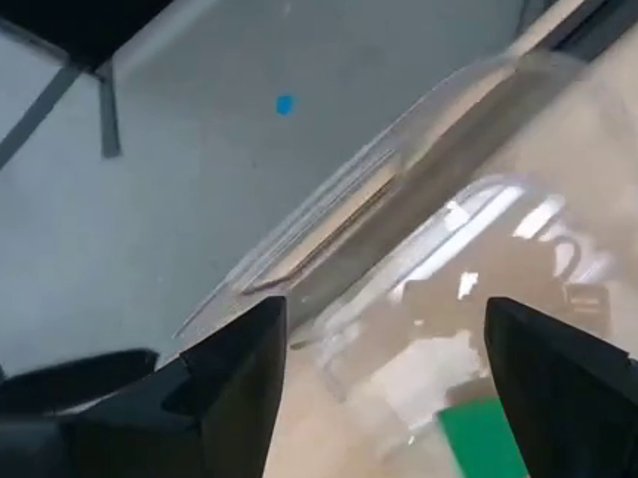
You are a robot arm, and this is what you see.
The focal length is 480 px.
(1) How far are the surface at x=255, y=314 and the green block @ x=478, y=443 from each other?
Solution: Roughly 15.0 centimetres
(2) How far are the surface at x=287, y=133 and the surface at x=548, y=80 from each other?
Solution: Roughly 98.8 centimetres
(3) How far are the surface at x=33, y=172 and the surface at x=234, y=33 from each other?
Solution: Roughly 73.1 centimetres
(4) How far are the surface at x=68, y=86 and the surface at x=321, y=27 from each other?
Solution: Roughly 76.6 centimetres
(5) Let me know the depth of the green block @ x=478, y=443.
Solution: Roughly 20.0 centimetres
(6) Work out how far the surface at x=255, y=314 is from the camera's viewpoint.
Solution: Roughly 9.6 centimetres
